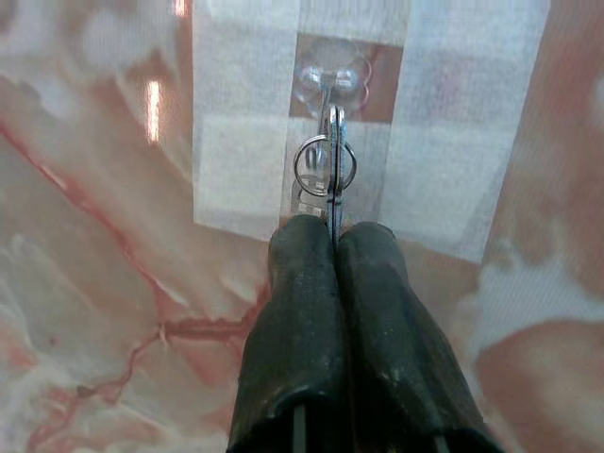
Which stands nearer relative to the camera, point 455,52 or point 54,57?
point 455,52

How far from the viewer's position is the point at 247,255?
0.143m

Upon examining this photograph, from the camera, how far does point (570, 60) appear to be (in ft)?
0.313

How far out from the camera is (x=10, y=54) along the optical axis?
0.136 m

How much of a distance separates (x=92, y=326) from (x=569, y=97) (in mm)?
207

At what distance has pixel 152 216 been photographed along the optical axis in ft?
0.484

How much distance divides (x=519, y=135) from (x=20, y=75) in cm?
17.0

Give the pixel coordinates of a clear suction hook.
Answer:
[329,83]

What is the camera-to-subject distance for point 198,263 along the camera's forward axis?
0.494ft

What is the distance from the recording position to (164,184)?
0.460 ft

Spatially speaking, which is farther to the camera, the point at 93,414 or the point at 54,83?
the point at 93,414

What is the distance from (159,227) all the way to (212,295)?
0.034m

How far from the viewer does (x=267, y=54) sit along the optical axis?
0.369 ft

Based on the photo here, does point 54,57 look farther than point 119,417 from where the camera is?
No

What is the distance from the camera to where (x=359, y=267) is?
0.270ft

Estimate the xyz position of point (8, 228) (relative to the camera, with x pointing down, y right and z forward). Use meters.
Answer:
(-0.001, -0.134, 0.171)

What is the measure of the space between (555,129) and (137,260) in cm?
15.4

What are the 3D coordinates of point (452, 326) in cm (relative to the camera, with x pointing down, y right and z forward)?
(3.3, 5.1, 13.2)
